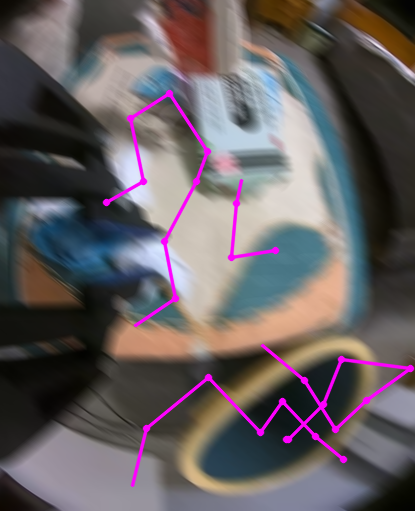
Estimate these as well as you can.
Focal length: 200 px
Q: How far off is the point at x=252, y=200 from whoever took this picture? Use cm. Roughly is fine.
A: approximately 17 cm
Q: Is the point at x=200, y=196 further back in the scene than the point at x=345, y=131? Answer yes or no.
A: no
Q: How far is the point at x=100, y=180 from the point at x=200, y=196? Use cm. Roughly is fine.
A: approximately 11 cm
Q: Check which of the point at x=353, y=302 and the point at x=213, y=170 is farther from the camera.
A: the point at x=353, y=302
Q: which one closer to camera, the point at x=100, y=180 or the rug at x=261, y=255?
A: the point at x=100, y=180
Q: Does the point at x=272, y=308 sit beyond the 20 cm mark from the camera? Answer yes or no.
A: no
